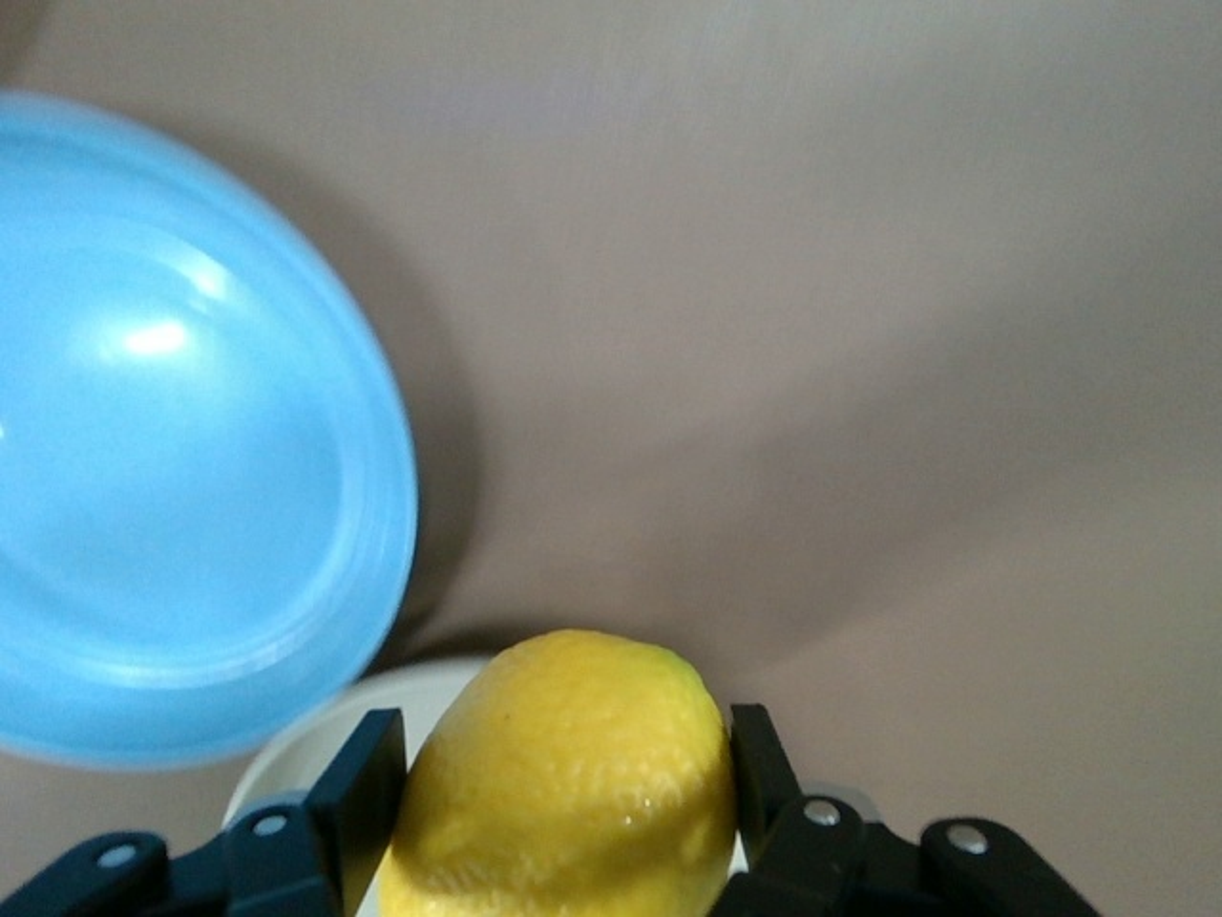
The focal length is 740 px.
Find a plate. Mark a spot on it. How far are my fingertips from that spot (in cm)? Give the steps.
Where the fingertips would meet: pixel (566, 730), depth ≈ 16.4 cm
Plate: pixel (210, 469), depth ≈ 21.8 cm
Ahead = object depth - fingertip depth = 21.8 - 16.4 = 5.4 cm
Right of the fingertips ≈ -10.9 cm
Down from the fingertips ≈ -5.8 cm
Straight-line distance = sqrt(ahead^2 + right^2 + down^2) = sqrt(5.4^2 + (-10.9)^2 + (-5.8)^2) = 13.5 cm
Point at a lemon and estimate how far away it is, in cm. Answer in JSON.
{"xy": [569, 791], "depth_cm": 12.2}
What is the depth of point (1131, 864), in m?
0.293
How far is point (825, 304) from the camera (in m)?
0.222
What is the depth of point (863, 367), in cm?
22.8
